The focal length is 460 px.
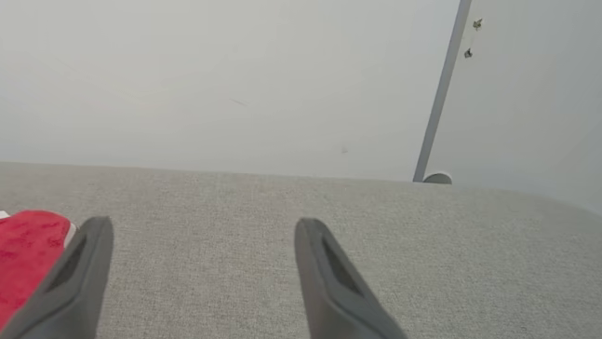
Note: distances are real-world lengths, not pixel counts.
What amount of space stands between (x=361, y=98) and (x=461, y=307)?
0.350 m

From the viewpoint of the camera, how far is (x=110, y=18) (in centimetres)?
52.9

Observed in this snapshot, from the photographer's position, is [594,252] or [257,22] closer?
[594,252]

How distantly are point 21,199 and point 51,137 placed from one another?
0.272 m

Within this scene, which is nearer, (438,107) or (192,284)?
(192,284)

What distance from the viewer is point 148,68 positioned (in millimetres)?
562

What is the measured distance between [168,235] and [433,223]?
0.218m

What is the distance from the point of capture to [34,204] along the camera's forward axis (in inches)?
13.60

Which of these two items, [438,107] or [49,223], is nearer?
[49,223]

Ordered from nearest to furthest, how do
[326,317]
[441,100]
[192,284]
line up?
[326,317] < [192,284] < [441,100]

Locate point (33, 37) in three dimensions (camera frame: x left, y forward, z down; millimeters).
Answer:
(334, 526, -169)

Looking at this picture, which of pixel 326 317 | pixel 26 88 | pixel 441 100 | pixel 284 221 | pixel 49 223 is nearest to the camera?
pixel 326 317

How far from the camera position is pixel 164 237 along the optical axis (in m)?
0.327

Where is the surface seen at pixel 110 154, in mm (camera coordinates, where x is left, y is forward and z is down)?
(267, 609, -23)

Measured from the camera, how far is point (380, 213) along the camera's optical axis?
1.342 ft

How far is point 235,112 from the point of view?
1.979ft

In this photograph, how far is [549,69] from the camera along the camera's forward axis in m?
0.693

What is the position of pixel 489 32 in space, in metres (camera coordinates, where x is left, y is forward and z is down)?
(-0.239, 0.661, -0.177)

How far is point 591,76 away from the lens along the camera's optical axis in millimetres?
702

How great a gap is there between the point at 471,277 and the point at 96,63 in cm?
47.8

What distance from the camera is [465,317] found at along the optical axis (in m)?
0.306

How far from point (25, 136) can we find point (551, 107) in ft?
2.417

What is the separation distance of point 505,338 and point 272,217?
17.4 centimetres
